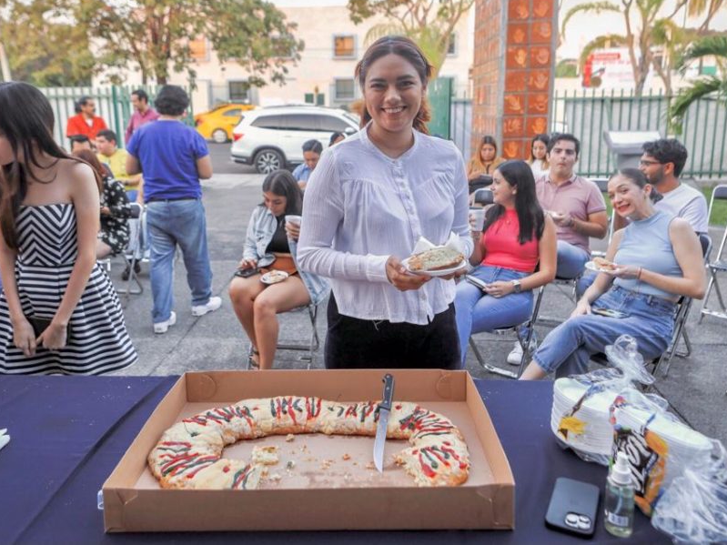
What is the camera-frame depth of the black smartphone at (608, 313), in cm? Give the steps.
Edge pixels: (590, 309), (625, 316)
Actual span across the view: about 19.7 cm
Span in the image = sqrt((625 - 590)^2 + (316 - 309)^2) = 36 px
Focal length: about 590 px
Distance = focal length * actual span / span in the image = 590 * 19.7 / 36 = 322.9 cm
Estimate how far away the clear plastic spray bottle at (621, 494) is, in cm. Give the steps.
Edge pixels: (623, 451), (617, 537)
Actual span across the view: about 16.8 cm
Span in the image = sqrt((623 - 617)^2 + (537 - 451)^2) = 86 px
Distance = focal length * actual span / span in the image = 590 * 16.8 / 86 = 115.3 cm
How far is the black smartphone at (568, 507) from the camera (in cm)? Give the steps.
Edge pixels: (580, 481), (567, 532)
Actual span across the view: about 11.1 cm
Span in the image = sqrt((580 - 567)^2 + (532 - 481)^2) = 53 px
Distance = focal length * actual span / span in the image = 590 * 11.1 / 53 = 123.6 cm
